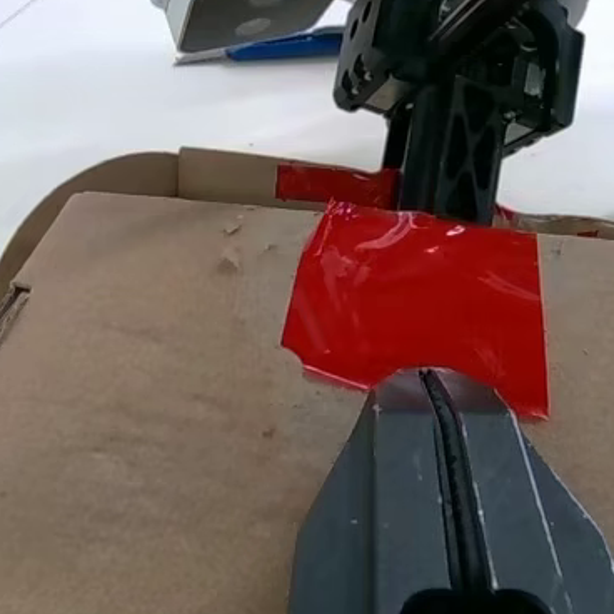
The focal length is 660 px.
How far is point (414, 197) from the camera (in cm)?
16.0
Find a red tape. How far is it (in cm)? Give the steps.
Pixel: (397, 291)
Edge pixels: (296, 285), (542, 326)
Size in the image = √((542 − 296)² + (326 − 285)²) = 249 px
Actual size ≈ 4.6 cm
Depth = focal length × actual size ÷ size in the image = 660 × 4.6 ÷ 249 = 12.2 cm
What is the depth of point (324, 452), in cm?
10.0
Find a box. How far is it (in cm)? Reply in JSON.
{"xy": [67, 556], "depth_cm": 8.7}
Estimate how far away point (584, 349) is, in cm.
11.6
